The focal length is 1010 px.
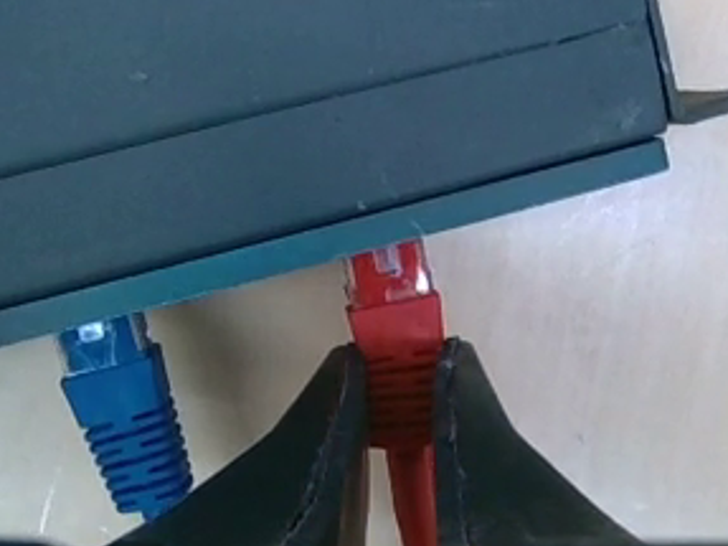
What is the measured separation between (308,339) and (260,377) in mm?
11

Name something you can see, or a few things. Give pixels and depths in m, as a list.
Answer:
- switch port [384, 229]: 0.131 m
- blue plug [123, 394]: 0.142 m
- red plug [394, 300]: 0.142 m

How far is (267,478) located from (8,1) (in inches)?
2.70

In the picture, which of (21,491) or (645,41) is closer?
(645,41)

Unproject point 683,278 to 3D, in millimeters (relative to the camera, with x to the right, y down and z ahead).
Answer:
(60, 1, 183)

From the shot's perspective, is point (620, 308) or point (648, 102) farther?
point (620, 308)

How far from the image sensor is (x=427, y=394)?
142 mm

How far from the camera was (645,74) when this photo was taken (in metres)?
0.132

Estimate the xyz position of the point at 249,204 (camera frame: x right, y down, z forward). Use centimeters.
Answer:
(-1.4, -0.9, 13.0)

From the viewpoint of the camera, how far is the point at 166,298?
0.427ft

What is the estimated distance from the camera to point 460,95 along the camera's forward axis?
130 millimetres

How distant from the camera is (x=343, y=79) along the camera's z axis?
0.421 ft

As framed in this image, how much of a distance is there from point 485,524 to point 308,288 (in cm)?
9.8

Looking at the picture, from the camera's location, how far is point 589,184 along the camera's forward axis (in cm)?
13.4

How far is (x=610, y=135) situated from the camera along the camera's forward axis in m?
0.133

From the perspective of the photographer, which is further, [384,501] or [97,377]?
[384,501]

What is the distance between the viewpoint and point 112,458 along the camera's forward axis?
144 millimetres

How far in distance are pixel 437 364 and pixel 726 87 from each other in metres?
0.085
